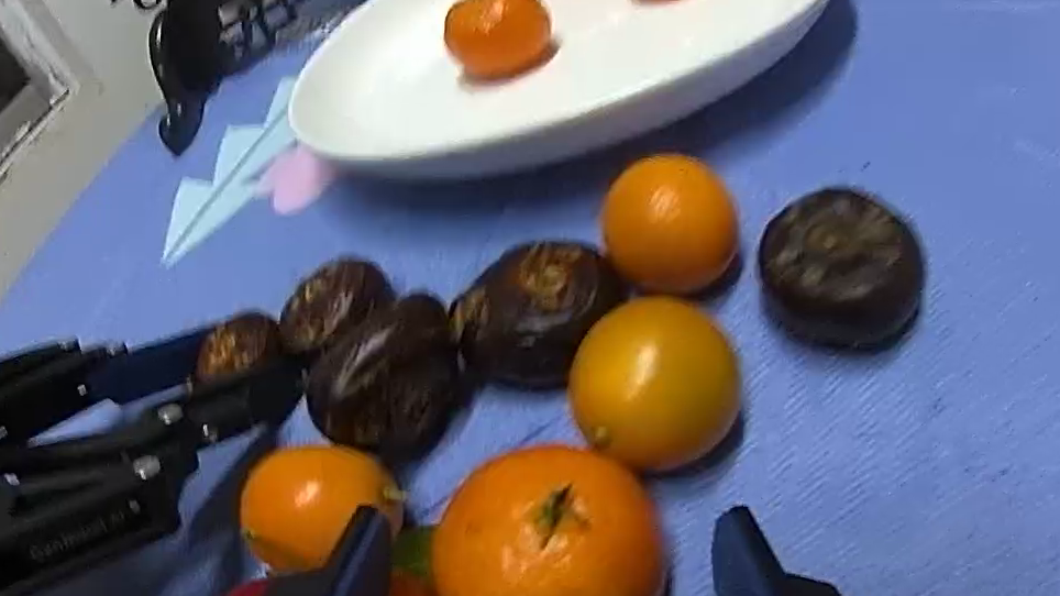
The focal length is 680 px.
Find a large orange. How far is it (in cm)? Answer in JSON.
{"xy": [549, 553], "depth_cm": 11.0}
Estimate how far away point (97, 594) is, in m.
0.188
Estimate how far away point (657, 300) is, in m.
0.142
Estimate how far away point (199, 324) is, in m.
0.261
